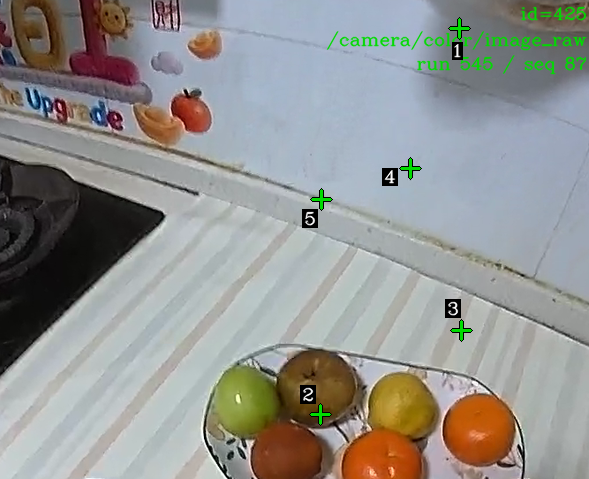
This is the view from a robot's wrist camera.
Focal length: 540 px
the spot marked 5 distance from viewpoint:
63.9 centimeters
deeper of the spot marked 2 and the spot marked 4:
the spot marked 4
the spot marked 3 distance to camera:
54.9 centimeters
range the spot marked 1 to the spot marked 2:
35.4 centimeters
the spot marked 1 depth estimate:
44.3 centimeters
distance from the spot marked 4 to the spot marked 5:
12.4 centimeters
